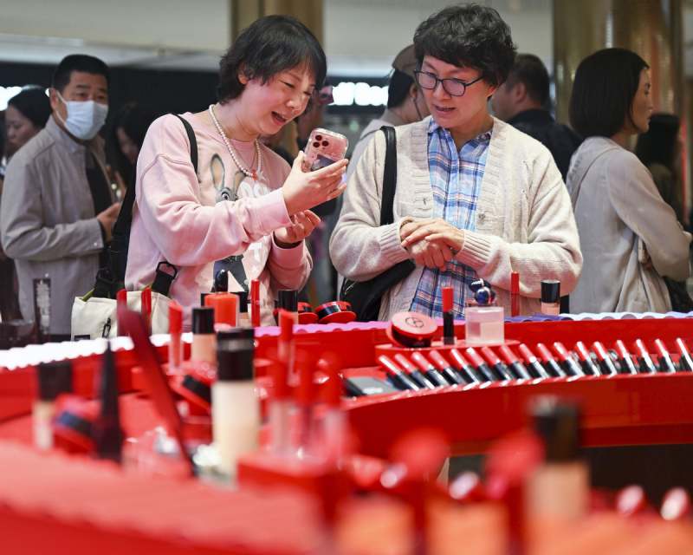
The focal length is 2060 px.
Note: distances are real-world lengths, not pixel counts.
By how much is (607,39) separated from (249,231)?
6937 millimetres

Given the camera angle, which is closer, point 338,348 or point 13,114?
point 338,348

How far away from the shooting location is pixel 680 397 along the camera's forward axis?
480 cm

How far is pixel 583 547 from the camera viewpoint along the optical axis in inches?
73.9

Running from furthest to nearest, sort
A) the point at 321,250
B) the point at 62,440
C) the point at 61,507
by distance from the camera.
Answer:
1. the point at 321,250
2. the point at 62,440
3. the point at 61,507

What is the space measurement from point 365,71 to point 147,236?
44.7 feet

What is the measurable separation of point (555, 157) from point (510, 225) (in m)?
2.74

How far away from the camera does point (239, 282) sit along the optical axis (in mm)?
5538

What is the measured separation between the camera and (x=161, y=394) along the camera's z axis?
2.94m

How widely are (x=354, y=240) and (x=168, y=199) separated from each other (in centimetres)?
95

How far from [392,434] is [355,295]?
2.08 metres

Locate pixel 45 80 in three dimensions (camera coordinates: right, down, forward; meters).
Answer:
(-1.74, -1.14, 11.94)

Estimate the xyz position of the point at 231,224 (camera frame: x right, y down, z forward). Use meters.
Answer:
(-0.29, -0.13, 5.20)

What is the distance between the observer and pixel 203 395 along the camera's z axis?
3.44 meters

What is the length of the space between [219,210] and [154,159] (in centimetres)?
23

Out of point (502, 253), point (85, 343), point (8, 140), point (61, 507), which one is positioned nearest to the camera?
point (61, 507)

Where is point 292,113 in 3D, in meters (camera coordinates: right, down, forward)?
(-0.15, -0.45, 5.67)

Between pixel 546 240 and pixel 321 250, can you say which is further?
pixel 321 250

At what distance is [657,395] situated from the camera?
478cm

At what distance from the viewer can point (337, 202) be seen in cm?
895

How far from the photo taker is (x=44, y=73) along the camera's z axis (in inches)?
495

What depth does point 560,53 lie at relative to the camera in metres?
12.4

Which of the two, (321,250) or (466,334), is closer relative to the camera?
(466,334)
